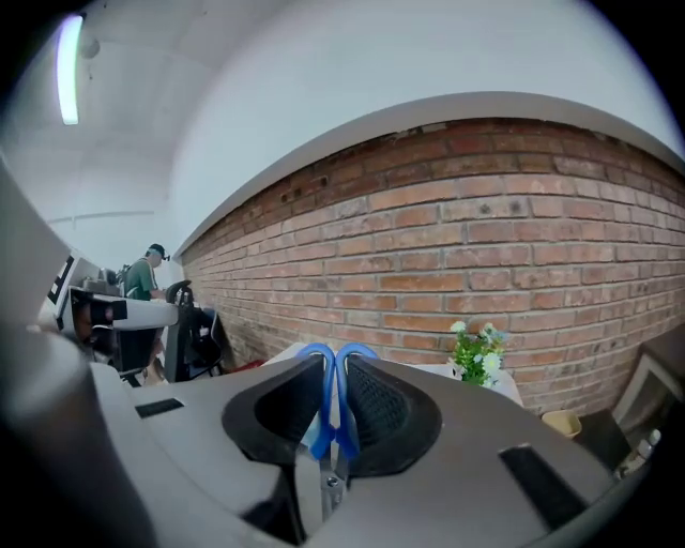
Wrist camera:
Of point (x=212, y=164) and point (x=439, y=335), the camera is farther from point (x=212, y=164).
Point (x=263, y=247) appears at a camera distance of 716 millimetres.
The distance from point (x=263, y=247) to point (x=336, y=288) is 420 millimetres.
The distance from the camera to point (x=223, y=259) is 957 millimetres.
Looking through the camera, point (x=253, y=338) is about 904 millimetres away.
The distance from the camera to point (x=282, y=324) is 731 millimetres.
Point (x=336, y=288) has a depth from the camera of 554 millimetres.
